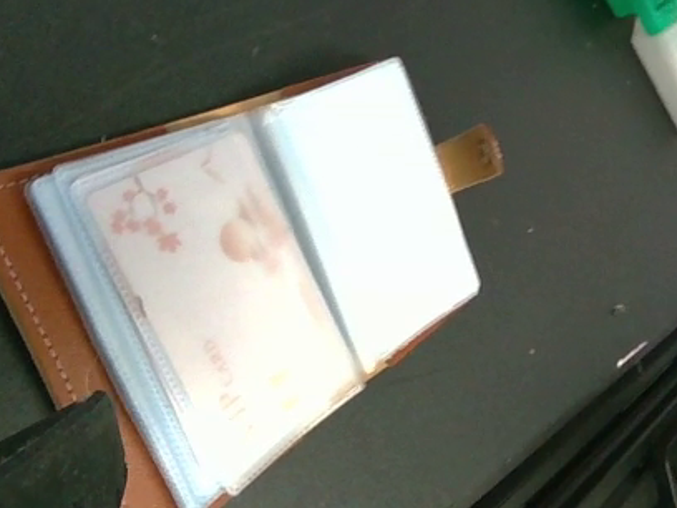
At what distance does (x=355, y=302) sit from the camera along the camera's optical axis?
219 millimetres

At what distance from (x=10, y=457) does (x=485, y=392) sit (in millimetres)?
226

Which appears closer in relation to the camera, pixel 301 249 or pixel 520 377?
pixel 301 249

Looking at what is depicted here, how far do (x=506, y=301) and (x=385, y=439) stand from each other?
0.097 m

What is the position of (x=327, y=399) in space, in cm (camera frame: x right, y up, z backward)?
(-0.3, -4.5, -20.7)

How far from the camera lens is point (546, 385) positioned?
1.017 feet

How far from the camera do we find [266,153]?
8.08 inches

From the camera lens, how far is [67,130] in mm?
176

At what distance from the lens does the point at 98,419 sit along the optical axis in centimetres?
9.4

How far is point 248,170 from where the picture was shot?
19.8 centimetres

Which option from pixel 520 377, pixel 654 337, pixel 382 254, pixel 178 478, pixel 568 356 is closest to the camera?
pixel 178 478

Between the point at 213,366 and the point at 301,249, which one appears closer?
the point at 213,366

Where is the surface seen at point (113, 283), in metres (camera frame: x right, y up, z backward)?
(-0.055, -0.007, -0.168)

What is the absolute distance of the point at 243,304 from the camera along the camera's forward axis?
0.627ft

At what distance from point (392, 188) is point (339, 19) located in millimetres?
74

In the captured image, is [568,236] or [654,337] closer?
[568,236]

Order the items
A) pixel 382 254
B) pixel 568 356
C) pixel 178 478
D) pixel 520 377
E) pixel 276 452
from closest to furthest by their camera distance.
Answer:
pixel 178 478
pixel 276 452
pixel 382 254
pixel 520 377
pixel 568 356

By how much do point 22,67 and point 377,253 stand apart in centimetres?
11.8

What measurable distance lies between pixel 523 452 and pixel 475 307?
0.231 ft

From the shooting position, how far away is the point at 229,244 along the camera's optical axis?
0.191 meters

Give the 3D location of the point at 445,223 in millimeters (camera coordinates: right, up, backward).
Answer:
(40, 11, -240)

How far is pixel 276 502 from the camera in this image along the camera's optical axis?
203 mm
